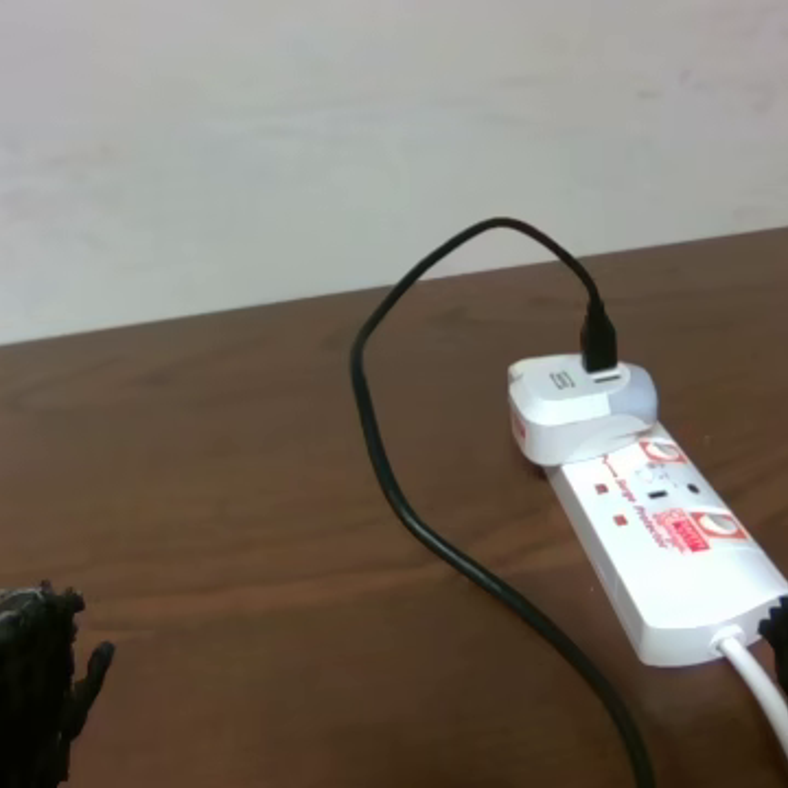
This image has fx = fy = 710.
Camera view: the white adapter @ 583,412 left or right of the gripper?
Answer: right
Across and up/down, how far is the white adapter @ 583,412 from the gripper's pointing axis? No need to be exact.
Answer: right 8 centimetres / down 8 centimetres
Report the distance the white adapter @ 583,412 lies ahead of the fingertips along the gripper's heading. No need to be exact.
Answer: 23 centimetres
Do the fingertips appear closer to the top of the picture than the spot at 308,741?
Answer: yes
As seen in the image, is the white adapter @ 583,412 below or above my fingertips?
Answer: above
